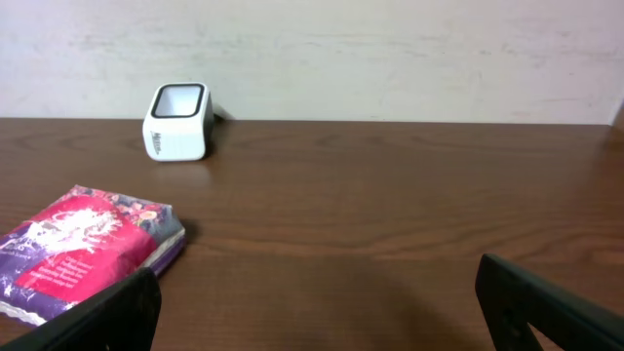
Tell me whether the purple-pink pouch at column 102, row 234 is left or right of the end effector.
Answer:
left
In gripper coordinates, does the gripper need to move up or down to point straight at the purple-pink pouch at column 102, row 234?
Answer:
down
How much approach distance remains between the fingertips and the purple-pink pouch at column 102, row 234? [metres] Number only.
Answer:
0.143
